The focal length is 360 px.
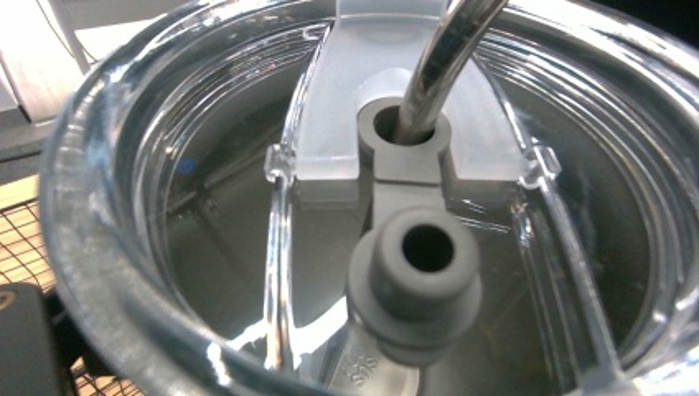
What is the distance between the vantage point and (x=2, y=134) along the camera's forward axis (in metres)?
1.374

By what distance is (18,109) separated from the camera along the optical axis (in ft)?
4.893

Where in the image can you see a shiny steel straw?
[445,56]

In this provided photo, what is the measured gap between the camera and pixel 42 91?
1592 mm

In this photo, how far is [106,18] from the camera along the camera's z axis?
1.602 m

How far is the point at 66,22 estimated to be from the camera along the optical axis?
5.110 ft
